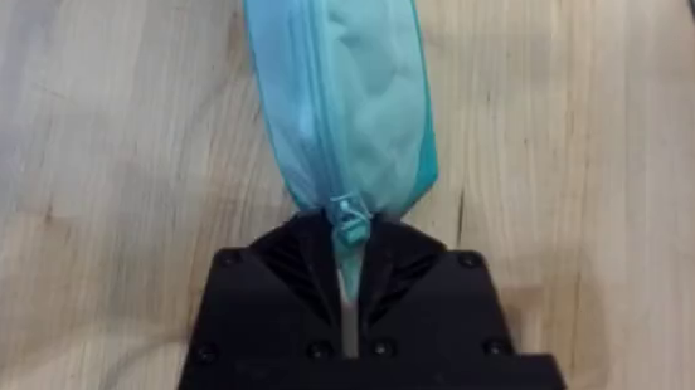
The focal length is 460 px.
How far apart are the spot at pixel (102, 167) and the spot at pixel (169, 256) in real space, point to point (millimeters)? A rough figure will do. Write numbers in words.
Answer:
fifty-eight millimetres
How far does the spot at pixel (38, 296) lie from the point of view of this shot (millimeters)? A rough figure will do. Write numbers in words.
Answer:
two hundred twenty-five millimetres
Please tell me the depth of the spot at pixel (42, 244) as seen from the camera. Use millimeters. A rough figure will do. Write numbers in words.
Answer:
two hundred twenty-nine millimetres
